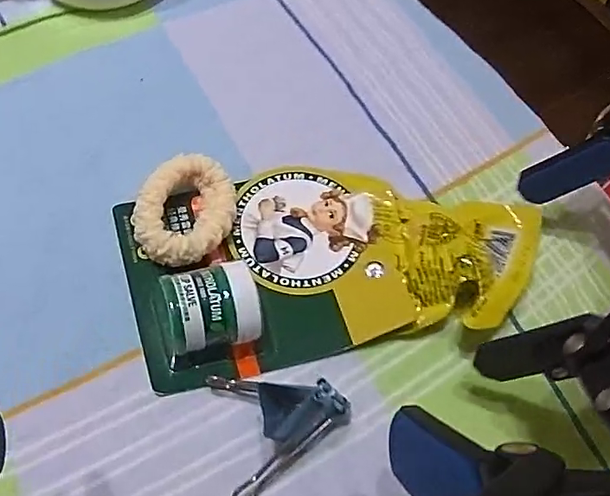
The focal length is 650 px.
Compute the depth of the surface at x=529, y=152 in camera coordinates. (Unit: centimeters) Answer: 34.2 centimeters
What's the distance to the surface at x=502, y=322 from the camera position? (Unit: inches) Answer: 11.1 inches
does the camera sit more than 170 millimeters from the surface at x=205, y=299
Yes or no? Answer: yes
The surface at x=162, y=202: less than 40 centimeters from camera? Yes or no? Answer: yes
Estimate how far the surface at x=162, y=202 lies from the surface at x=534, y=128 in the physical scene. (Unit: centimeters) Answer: 22.0 centimeters
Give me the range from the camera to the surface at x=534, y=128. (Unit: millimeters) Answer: 354 millimeters
